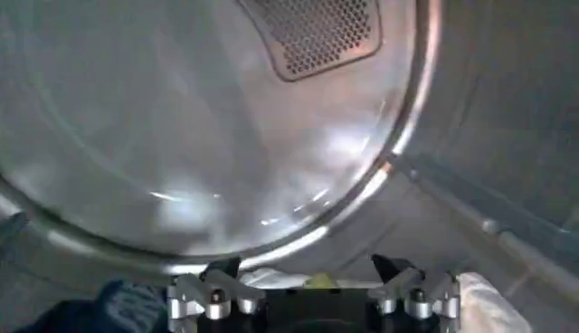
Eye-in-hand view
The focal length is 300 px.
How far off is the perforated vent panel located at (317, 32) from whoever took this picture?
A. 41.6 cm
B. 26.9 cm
A
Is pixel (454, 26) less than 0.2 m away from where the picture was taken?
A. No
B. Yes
A
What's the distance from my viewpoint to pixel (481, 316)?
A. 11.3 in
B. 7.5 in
A
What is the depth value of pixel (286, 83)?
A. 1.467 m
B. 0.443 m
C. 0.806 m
B
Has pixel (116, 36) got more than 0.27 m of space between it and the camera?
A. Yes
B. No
A
